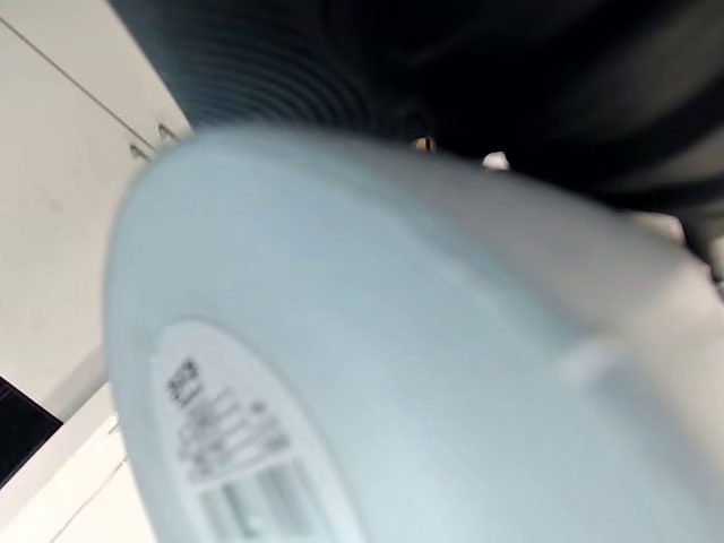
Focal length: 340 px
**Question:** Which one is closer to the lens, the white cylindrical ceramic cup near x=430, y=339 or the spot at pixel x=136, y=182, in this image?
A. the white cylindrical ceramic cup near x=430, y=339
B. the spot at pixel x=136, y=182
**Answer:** A

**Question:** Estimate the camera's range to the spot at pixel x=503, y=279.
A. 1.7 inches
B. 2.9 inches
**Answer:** A

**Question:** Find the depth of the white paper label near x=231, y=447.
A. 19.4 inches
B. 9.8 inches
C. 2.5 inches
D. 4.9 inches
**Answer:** C

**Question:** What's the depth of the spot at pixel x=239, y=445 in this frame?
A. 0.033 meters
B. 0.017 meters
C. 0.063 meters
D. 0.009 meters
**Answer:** C

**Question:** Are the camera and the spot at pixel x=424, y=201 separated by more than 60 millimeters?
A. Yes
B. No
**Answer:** B

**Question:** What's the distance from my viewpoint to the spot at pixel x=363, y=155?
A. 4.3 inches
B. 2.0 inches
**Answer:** B

